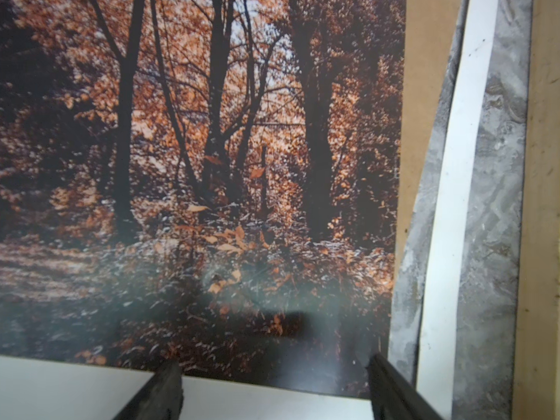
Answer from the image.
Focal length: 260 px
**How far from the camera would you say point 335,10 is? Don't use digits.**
One hundred thirty-eight millimetres

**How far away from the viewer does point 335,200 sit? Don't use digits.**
One hundred twenty-six millimetres

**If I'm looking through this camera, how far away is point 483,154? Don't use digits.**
One hundred seventy-three millimetres

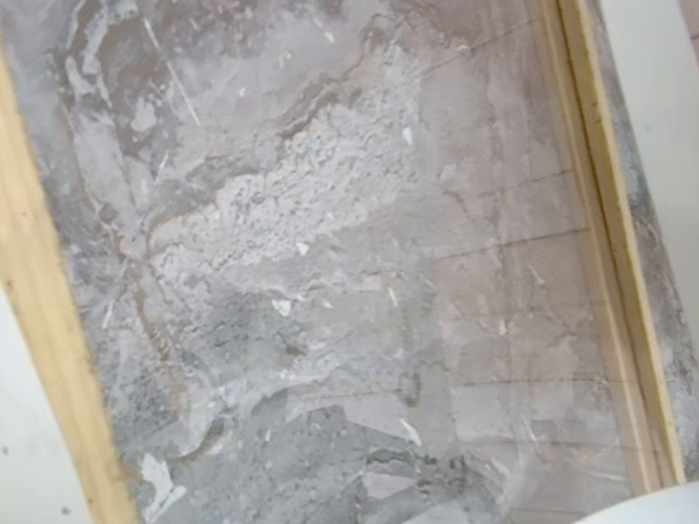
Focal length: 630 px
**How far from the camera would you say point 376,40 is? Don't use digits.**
Two hundred thirty-eight millimetres

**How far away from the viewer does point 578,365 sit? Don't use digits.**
Three hundred thirty-five millimetres

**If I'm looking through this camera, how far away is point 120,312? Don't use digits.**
One hundred thirty-two millimetres

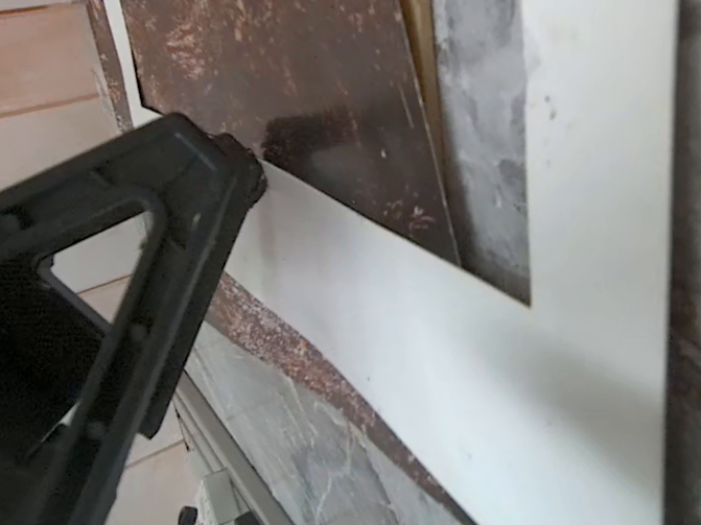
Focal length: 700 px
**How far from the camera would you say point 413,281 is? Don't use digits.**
One hundred thirty-eight millimetres

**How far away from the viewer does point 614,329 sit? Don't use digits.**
Ninety millimetres

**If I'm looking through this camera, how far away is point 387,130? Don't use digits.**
One hundred twenty-six millimetres

